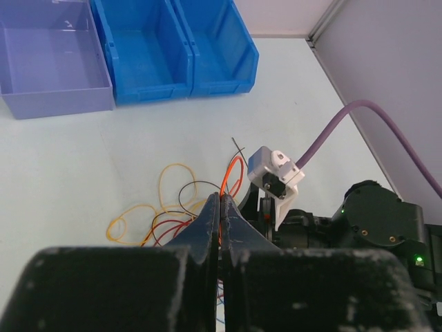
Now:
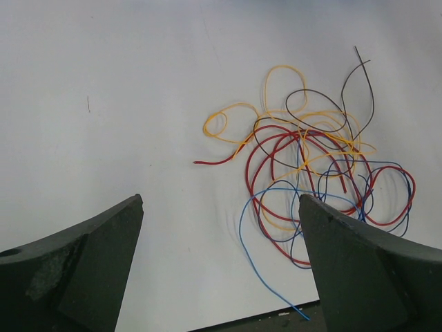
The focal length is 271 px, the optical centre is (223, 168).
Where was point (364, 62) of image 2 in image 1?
[241, 149]
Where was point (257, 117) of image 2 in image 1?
[155, 214]
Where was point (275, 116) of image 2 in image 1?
[171, 210]
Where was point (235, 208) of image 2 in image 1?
hidden
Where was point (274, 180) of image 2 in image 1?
hidden
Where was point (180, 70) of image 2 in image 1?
[80, 184]
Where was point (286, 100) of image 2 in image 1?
[179, 194]
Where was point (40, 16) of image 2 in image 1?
out of view
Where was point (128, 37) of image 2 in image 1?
[26, 160]
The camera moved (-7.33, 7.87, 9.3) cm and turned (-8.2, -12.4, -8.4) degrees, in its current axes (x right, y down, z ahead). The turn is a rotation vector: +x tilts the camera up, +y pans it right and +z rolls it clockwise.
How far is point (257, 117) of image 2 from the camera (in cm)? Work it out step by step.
Match in image 1: (155, 214)
Lens distortion: small
Without the rotation = (155, 214) rotated by (8.2, 12.4, 8.4) degrees = (212, 168)
Parallax in y = 168 - 117 = 51 px
Pixels from centre = 168 - 168 = 0 px
Depth = (focal length * move down - pixels from centre * move ahead) / parallax = (271 * 7.87 - 0 * 9.3) / 51 = (2132.77 - 0) / 51 = 2132.77 / 51 = 41.8 cm
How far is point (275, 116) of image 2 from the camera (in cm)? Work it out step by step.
Match in image 1: (171, 210)
Lens distortion: small
Without the rotation = (171, 210) rotated by (8.2, 12.4, 8.4) degrees = (228, 167)
Parallax in y = 167 - 116 = 51 px
Pixels from centre = 167 - 168 = -1 px
Depth = (focal length * move down - pixels from centre * move ahead) / parallax = (271 * 7.87 - (-1) * 9.3) / 51 = (2132.77 - (-9.3)) / 51 = 2142.07 / 51 = 42.0 cm
